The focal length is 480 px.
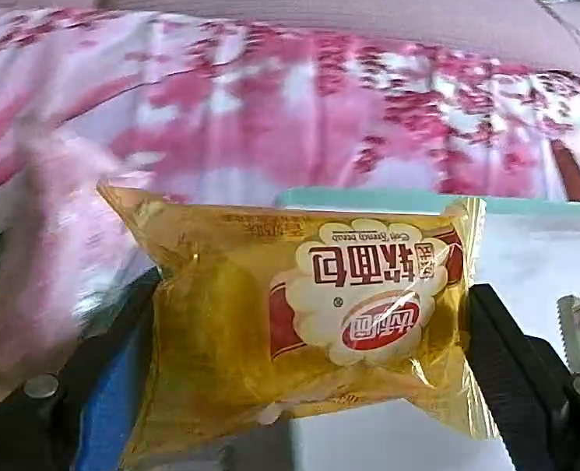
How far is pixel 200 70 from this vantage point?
31.0 centimetres

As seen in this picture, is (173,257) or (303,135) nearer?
(173,257)

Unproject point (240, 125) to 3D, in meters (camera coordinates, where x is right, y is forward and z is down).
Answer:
(-0.031, 0.286, -0.067)

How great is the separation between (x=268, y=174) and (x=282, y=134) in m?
0.03

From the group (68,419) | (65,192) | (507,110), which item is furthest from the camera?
(507,110)

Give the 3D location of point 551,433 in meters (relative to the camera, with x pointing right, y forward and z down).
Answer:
(0.042, 0.065, 0.034)

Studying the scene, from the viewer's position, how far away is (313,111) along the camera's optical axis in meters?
0.30

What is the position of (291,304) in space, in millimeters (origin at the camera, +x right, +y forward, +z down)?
(0, 94, 14)

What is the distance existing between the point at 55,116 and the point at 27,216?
132 millimetres

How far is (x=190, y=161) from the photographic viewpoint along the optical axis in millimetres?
265

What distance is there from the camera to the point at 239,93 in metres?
0.30

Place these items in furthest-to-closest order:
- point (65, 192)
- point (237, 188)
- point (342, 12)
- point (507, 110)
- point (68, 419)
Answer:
point (342, 12)
point (507, 110)
point (237, 188)
point (65, 192)
point (68, 419)

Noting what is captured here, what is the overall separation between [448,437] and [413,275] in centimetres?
14.4

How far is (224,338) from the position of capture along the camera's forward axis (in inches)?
3.70

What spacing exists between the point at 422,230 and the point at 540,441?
0.06 metres

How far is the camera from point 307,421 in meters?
0.20

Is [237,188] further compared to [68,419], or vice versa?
[237,188]

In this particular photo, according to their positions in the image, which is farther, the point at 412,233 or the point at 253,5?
the point at 253,5

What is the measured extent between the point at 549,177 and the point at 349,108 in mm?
165

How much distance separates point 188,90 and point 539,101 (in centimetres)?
30.8

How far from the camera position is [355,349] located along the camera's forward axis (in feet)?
0.32

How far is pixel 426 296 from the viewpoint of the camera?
0.10 m

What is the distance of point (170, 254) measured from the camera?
0.319 feet
